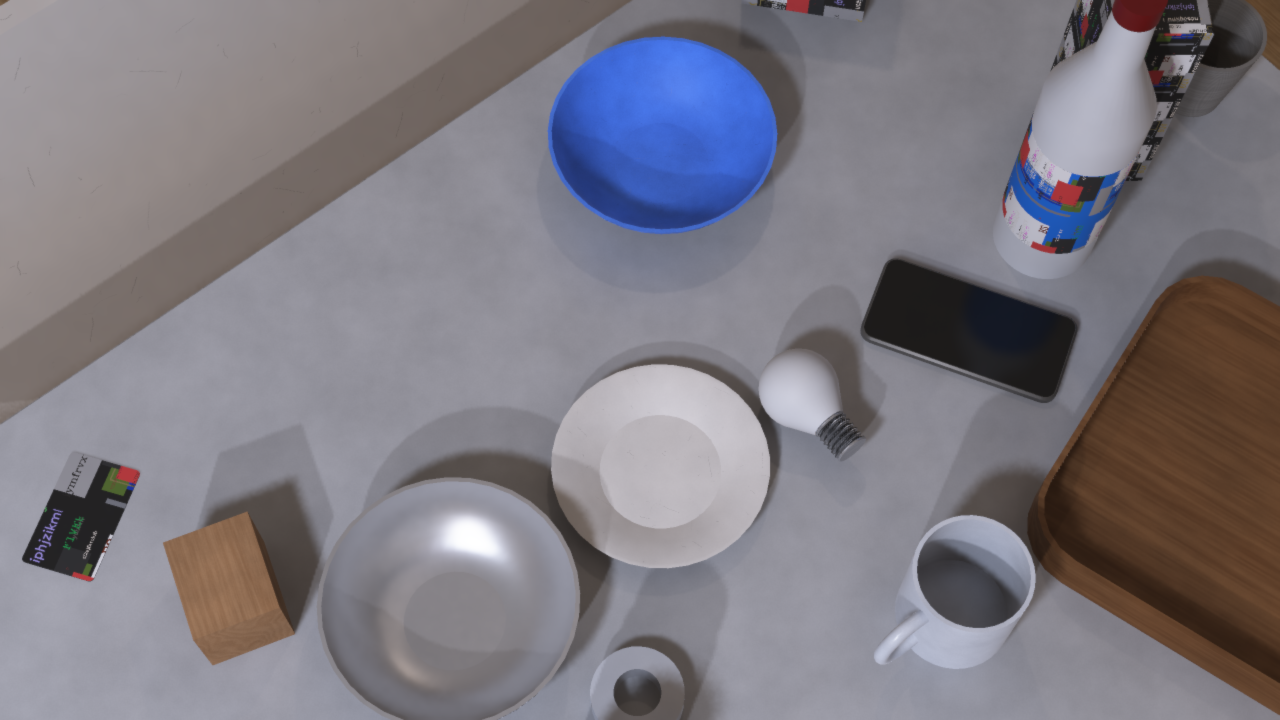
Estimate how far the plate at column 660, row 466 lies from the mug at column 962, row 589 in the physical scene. About 0.23 m apart.
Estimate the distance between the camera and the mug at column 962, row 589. Somewhere near 1.26 m.
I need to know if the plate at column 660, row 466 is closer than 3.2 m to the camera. Yes.
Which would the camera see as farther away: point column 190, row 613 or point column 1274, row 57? Point column 1274, row 57 is further away.
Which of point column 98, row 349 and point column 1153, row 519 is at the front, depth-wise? point column 1153, row 519
